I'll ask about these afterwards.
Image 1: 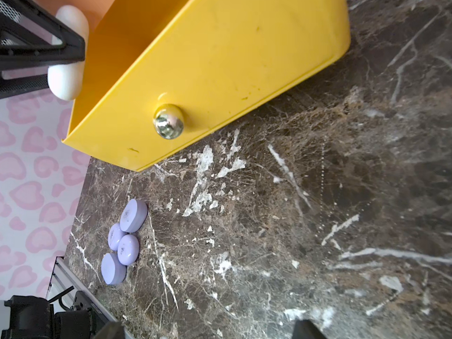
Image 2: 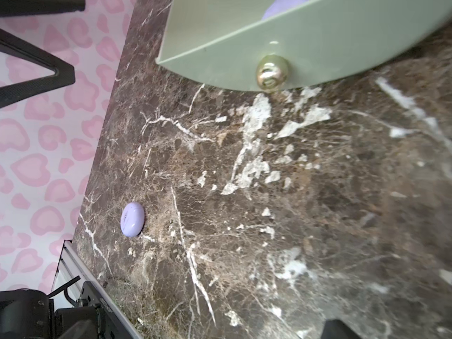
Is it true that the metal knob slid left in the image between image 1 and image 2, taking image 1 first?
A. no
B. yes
A
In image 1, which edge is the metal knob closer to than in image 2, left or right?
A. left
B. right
A
